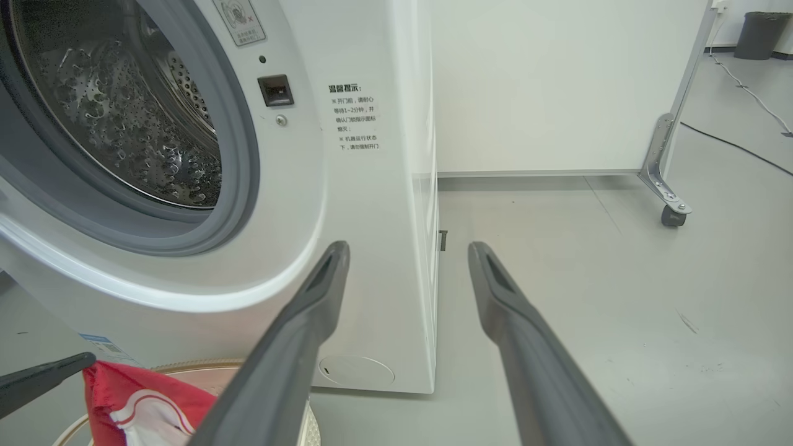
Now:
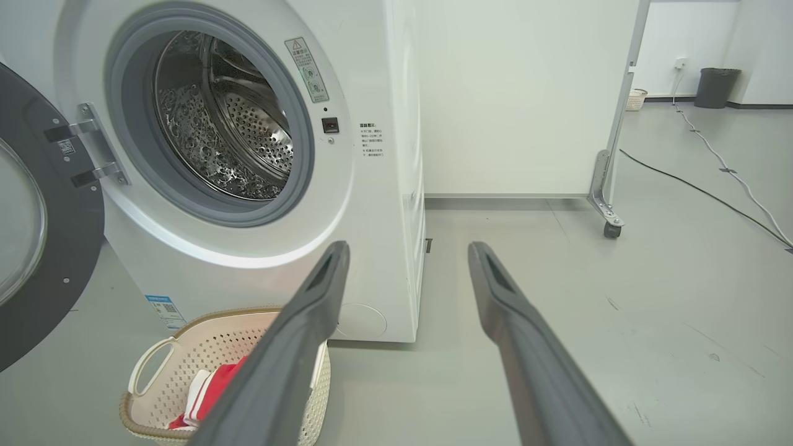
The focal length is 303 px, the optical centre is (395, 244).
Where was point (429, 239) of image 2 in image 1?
[443, 231]
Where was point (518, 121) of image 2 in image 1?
[559, 76]
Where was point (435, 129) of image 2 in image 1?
[449, 89]
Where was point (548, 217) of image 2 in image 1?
[588, 198]
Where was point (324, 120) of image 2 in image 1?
[264, 81]
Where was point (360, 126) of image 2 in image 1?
[331, 91]
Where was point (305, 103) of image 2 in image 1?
[225, 50]
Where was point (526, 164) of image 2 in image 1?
[566, 133]
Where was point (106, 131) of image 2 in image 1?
out of view
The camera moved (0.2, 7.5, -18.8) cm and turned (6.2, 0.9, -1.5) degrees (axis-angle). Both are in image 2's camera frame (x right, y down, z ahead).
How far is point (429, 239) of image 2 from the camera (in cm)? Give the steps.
Match in image 1: (443, 231)
Lens distortion: small
With the camera's turn undone = (443, 231) rotated by (-6.2, -0.9, 1.5) degrees = (438, 265)
Parallax in y = 265 - 239 = 26 px
Pixels from centre = 265 - 244 = 21 px
Depth = (focal length · move down - pixels from centre · move ahead) / parallax = (303 · 7.5 - 21 · (-18.8)) / 26 = (2272.5 - (-394.8)) / 26 = 2667.3 / 26 = 102.6 cm
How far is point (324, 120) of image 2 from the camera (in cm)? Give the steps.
Match in image 1: (264, 81)
Lens distortion: small
With the camera's turn undone = (264, 81) rotated by (-6.2, -0.9, 1.5) degrees = (269, 117)
Parallax in x = 269 - 324 = -55 px
Pixels from centre = 269 - 395 = -126 px
Depth = (focal length · move right - pixels from centre · move ahead) / parallax = (303 · 0.2 - (-126) · (-18.8)) / (-55) = (60.6 - 2368.8) / (-55) = -2308.2 / (-55) = 42.0 cm
